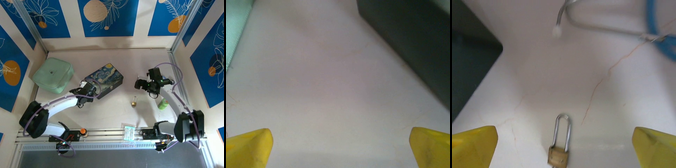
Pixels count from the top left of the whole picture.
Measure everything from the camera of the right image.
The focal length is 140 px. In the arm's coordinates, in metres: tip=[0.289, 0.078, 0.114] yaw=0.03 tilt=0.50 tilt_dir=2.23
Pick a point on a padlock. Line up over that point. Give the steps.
Padlock: at (557, 156)
Spot straight below the gripper: (587, 103)
Gap right in the picture ≈ -0.040 m
Gap up in the picture ≈ -0.082 m
Picture right, in the arm's axes = (cos(yaw), sin(yaw)) = (cos(0.03), sin(0.03)) = (1.000, 0.030)
Picture up, in the arm's axes = (-sin(yaw), cos(yaw)) = (-0.030, 1.000)
Move = gap right * picture right + gap up * picture up = -0.040 * (1.000, 0.030) + (-0.082) * (-0.030, 1.000) = (-0.038, -0.083) m
New position = tip + move = (0.289, 0.078) + (-0.038, -0.083) = (0.251, -0.005) m
Length of the move = sqrt((-0.038)^2 + (-0.083)^2) = 0.091 m
Already lined up (within 0.02 m)? 0.091 >= 0.02, so no
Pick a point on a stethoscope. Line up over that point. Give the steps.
Stethoscope: at (592, 27)
Spot straight below the gripper: (587, 103)
Gap right in the picture ≈ 0.006 m
Gap up in the picture ≈ 0.103 m
Picture right, in the arm's axes = (cos(yaw), sin(yaw)) = (cos(0.03), sin(0.03)) = (1.000, 0.030)
Picture up, in the arm's axes = (-sin(yaw), cos(yaw)) = (-0.030, 1.000)
Move = gap right * picture right + gap up * picture up = 0.006 * (1.000, 0.030) + 0.103 * (-0.030, 1.000) = (0.003, 0.103) m
New position = tip + move = (0.289, 0.078) + (0.003, 0.103) = (0.292, 0.181) m
Length of the move = sqrt(0.003^2 + 0.103^2) = 0.103 m
Already lined up (within 0.02 m)? 0.103 >= 0.02, so no
